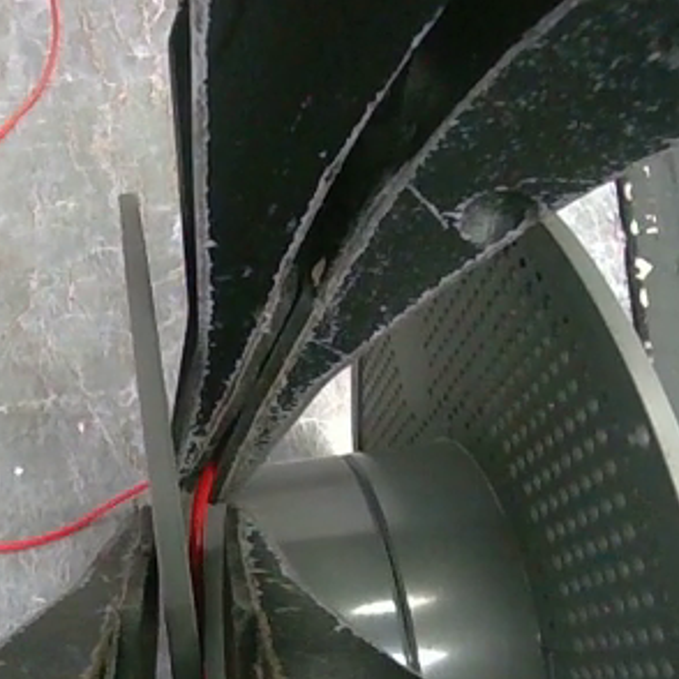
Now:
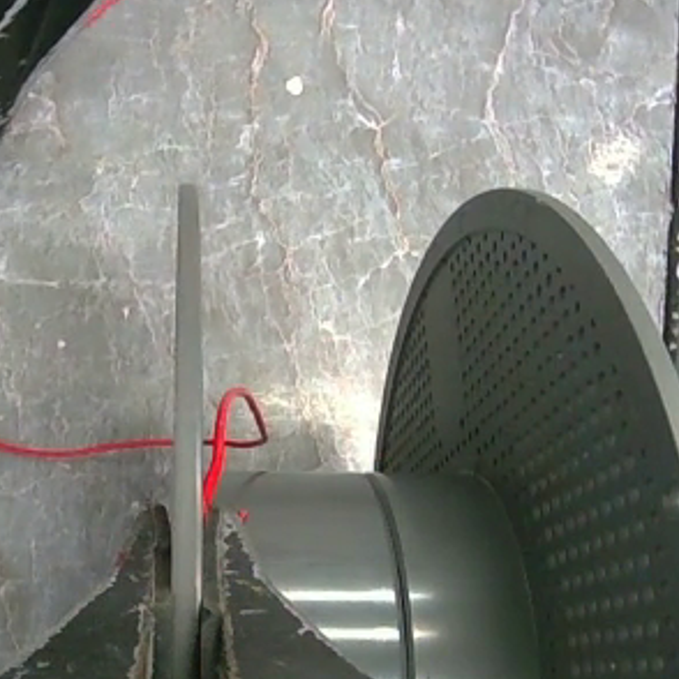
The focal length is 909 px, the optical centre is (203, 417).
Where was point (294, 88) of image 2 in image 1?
hidden
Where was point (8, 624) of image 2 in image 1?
out of view
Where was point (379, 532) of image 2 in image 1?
moved
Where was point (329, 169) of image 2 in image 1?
hidden
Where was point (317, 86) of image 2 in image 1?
hidden
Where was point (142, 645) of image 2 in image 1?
on the gripper
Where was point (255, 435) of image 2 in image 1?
hidden
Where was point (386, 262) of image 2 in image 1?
hidden
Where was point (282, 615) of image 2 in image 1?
on the gripper
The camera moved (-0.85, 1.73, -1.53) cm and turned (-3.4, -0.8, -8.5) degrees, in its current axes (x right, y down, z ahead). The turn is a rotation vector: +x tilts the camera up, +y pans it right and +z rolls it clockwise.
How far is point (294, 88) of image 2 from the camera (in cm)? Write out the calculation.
Same point in image 1: hidden, so can't triangulate
Depth ≈ 35.2 cm
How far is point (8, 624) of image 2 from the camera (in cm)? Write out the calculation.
Same point in image 1: out of view, so can't triangulate
Depth ≈ 30.5 cm
